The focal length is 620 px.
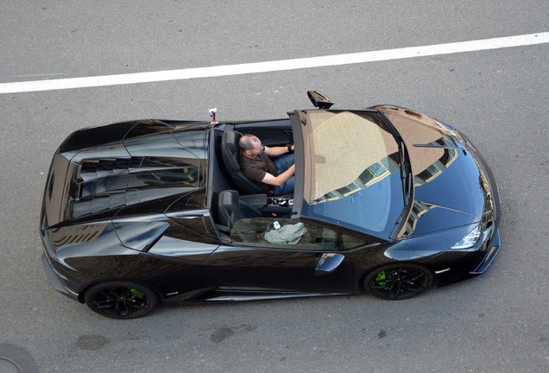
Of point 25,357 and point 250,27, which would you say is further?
point 250,27

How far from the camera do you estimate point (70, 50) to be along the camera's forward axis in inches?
326

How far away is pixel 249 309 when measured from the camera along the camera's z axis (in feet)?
18.8

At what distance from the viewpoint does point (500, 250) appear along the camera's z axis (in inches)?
236

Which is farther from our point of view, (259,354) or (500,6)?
(500,6)

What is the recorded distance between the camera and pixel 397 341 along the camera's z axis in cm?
543

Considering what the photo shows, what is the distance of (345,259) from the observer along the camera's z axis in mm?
5203

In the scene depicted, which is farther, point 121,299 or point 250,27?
point 250,27

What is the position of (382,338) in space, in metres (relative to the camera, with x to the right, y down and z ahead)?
(0.96, 1.34, 5.46)

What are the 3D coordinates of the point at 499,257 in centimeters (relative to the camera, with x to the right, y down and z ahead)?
(216, 68, 594)

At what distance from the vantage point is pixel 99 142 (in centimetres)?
607

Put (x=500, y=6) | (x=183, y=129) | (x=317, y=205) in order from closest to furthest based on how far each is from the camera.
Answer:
(x=317, y=205) < (x=183, y=129) < (x=500, y=6)

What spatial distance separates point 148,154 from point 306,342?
2.27 meters

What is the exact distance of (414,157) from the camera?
225 inches

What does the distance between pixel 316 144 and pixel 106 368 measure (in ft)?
8.87

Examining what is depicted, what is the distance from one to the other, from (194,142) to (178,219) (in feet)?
2.93

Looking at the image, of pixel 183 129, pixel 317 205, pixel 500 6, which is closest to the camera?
pixel 317 205

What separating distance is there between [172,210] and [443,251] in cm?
235

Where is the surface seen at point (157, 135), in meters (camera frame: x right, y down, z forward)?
(-1.14, -0.50, 6.04)

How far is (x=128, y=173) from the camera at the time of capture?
18.8ft

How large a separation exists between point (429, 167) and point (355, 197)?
888 mm

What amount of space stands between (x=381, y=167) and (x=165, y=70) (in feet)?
12.1

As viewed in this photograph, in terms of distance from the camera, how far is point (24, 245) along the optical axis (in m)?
6.40
